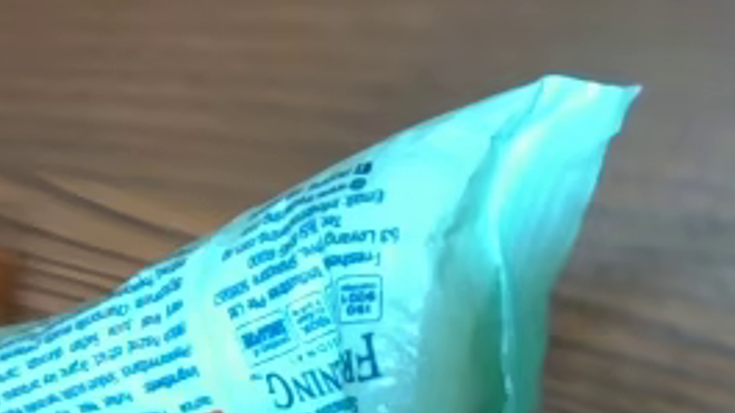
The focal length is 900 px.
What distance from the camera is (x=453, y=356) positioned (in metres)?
0.082

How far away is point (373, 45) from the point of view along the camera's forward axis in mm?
233

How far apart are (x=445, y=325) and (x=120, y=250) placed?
18.0cm

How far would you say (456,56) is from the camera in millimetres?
226

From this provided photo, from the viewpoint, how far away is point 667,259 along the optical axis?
20.1 cm

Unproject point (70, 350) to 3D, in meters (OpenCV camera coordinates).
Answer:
(-0.037, 0.018, 0.112)

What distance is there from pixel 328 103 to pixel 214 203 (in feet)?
0.130

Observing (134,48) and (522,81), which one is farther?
(134,48)

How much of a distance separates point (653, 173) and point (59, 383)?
142 millimetres

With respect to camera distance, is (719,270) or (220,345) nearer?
(220,345)

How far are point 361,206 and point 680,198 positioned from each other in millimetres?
136

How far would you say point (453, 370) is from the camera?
0.082 metres

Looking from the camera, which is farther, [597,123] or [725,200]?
[725,200]

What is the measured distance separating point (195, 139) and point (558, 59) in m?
0.097

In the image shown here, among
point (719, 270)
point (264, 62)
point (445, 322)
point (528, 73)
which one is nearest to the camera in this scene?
point (445, 322)

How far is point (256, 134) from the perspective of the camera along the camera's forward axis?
9.43 inches

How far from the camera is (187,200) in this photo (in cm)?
24.2

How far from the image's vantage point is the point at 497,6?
224 mm

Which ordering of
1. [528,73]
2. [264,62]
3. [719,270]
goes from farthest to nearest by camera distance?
[264,62], [528,73], [719,270]

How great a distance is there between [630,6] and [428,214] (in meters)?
0.149

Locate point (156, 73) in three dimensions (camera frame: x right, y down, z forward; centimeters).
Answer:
(-5.7, -3.5, 25.3)

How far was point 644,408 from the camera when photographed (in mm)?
196

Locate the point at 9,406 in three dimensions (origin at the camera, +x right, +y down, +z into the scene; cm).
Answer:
(-4.7, 2.6, 11.8)
